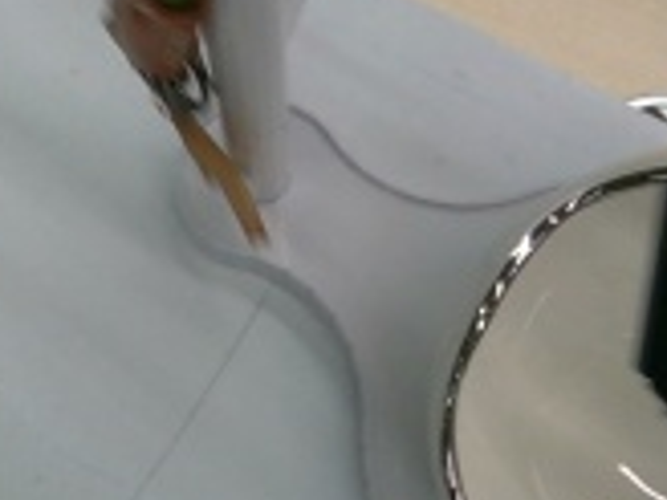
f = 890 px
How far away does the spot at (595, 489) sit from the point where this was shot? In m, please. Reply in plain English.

The z-distance from the camera to the spot at (595, 489) is 0.267 m.

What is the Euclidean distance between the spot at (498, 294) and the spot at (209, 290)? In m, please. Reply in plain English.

In the real scene, the spot at (498, 294) and the spot at (209, 290) are separated by 0.119 m, point to point.

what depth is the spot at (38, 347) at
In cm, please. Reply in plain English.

The spot at (38, 347) sits 28.6 cm from the camera.

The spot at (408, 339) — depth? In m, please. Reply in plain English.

The distance from the camera to the spot at (408, 339) is 0.278 m.

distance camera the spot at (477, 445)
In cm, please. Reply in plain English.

In this image, the depth of the spot at (477, 445) is roughly 23.6 cm.

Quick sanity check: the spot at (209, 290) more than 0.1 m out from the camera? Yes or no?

yes

